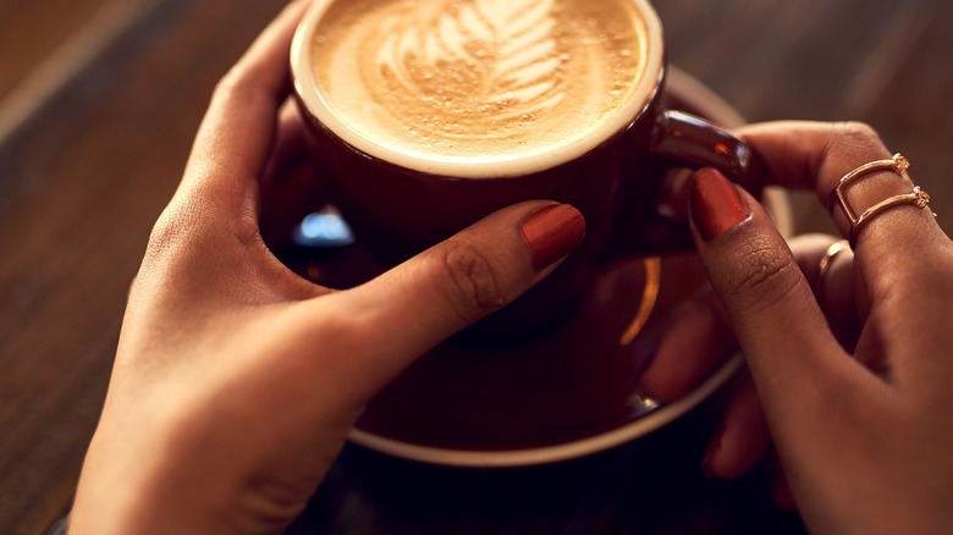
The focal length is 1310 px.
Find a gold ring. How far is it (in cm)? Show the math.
Pixel: (883, 204)
Edge pixels: (828, 208), (909, 165)
Span in the image = √((909 − 828)² + (208 − 165)²) = 92 px
Physical span ≈ 2.2 cm
Distance from the camera = focal length × physical span / span in the image = 1310 × 2.2 / 92 = 31.3 cm
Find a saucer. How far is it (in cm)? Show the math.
Pixel: (549, 365)
Edge pixels: (365, 446), (787, 226)
Span in the image = √((787 − 365)² + (446 − 226)²) = 476 px
Physical span ≈ 12.4 cm
Distance from the camera = focal length × physical span / span in the image = 1310 × 12.4 / 476 = 34.1 cm
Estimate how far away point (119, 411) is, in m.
0.29
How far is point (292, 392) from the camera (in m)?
0.28
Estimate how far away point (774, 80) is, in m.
0.43
